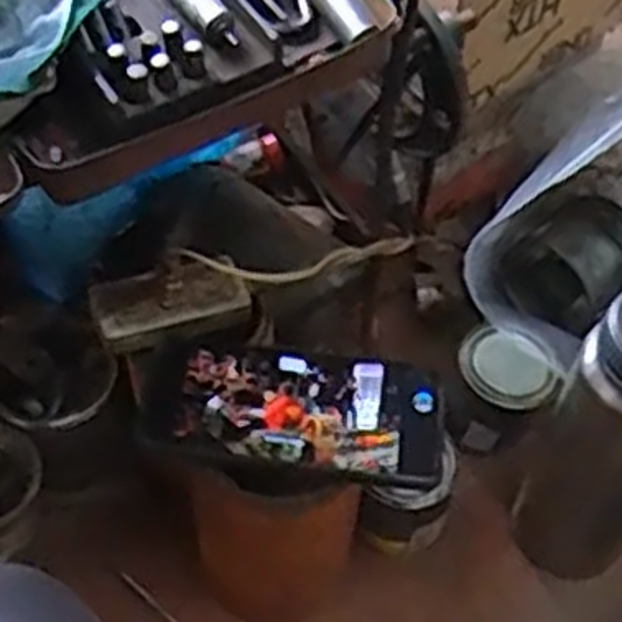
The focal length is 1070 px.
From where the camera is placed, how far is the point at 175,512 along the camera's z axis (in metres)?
0.780

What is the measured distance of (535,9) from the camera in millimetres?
768

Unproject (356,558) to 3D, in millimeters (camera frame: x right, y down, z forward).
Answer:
(30, 174, 765)

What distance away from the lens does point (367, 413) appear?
610 mm

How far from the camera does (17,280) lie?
778 millimetres

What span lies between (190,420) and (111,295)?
0.132 metres

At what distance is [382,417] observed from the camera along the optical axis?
610mm

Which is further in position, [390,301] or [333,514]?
[390,301]

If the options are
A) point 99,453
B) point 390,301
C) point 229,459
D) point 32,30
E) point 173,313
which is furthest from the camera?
point 390,301

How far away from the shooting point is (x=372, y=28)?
0.546 m

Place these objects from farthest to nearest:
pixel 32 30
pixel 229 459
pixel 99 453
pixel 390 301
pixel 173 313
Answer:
pixel 390 301
pixel 99 453
pixel 173 313
pixel 229 459
pixel 32 30

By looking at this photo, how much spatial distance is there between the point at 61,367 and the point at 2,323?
0.217ft

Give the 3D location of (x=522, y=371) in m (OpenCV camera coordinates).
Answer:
(0.149, 0.043, 0.786)

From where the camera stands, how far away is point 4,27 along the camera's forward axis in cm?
49.4

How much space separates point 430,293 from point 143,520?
29.2 centimetres

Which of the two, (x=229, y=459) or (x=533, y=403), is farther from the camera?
(x=533, y=403)

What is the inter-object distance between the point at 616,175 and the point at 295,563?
404 millimetres

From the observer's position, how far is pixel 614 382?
0.626 meters

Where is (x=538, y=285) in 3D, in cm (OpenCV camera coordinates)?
(18.1, -2.1, 88.6)

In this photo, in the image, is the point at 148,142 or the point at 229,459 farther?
the point at 229,459

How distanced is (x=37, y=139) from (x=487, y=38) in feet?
1.214

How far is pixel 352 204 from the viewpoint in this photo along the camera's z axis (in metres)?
0.888

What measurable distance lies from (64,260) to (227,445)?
0.267 m
